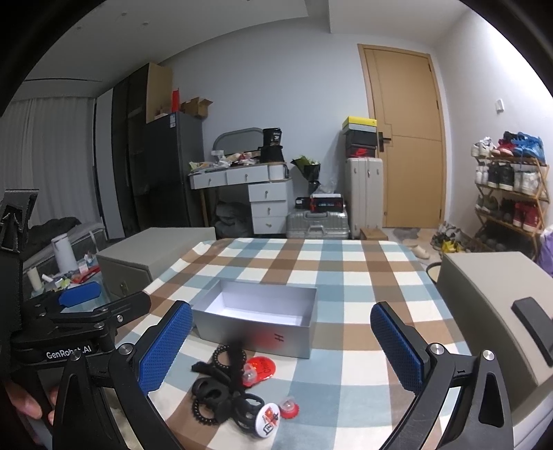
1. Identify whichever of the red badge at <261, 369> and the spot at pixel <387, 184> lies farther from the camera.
The spot at pixel <387, 184> is more distant.
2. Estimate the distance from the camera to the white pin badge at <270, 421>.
Estimated at 16.1 cm.
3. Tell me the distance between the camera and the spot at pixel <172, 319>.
Maybe 8.6 cm.
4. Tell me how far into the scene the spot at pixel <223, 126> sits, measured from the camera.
It's about 211.5 cm away.
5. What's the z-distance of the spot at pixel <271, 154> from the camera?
Roughly 176.8 cm.
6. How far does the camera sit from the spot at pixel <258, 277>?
The spot at pixel <258, 277> sits about 51.0 cm away.
